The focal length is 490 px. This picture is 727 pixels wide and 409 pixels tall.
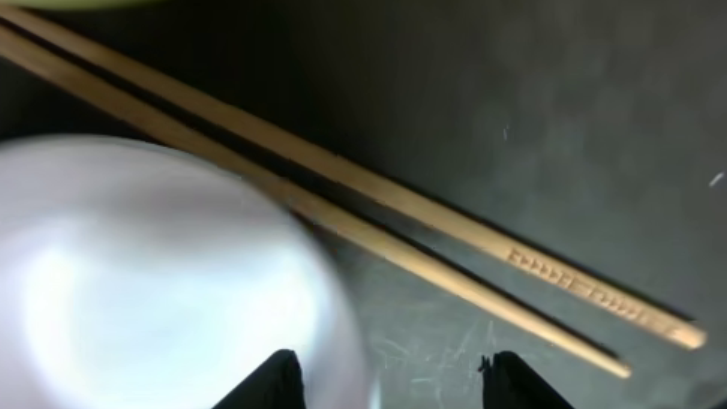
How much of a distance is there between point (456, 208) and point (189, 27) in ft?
0.313

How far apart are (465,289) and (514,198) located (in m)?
0.033

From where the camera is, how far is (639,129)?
0.475ft

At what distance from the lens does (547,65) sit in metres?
0.143

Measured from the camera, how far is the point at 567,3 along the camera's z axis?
0.139 m

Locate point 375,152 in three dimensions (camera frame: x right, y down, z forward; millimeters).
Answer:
(4, -16, 148)

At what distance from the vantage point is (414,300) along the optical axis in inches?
6.14

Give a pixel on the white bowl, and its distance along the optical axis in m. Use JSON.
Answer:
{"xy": [116, 297], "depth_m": 0.152}

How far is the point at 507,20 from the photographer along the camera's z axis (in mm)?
141

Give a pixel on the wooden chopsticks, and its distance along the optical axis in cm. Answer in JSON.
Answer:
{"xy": [354, 222], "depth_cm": 15.1}

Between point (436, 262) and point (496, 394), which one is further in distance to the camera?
point (436, 262)

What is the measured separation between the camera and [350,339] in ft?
0.510

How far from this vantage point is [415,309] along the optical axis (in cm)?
15.6

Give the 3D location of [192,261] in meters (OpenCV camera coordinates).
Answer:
(-0.051, 0.017, 0.148)

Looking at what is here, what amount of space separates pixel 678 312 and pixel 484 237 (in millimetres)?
71

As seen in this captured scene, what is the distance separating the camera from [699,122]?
0.471 feet

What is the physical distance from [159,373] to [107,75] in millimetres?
93

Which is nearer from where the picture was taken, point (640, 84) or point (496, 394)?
point (496, 394)
